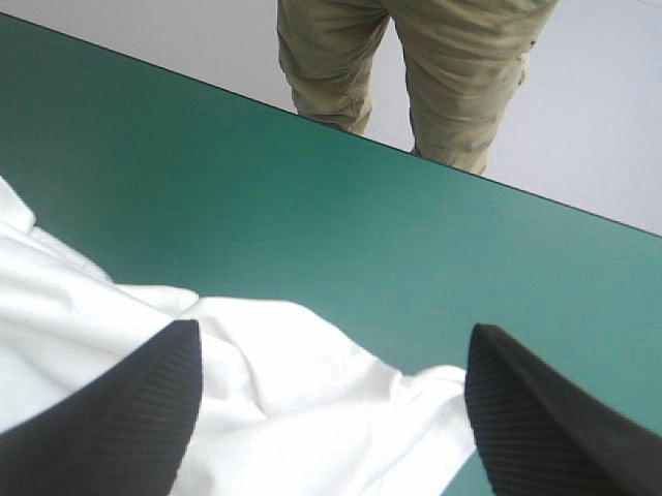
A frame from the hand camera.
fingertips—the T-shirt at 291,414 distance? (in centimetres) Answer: 18.5 centimetres
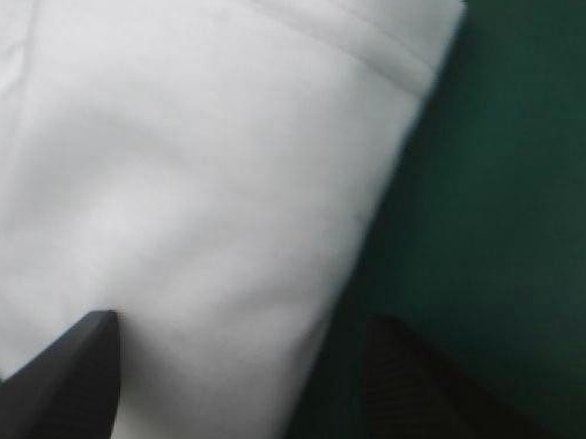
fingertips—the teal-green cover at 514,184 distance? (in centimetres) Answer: 6.4 centimetres
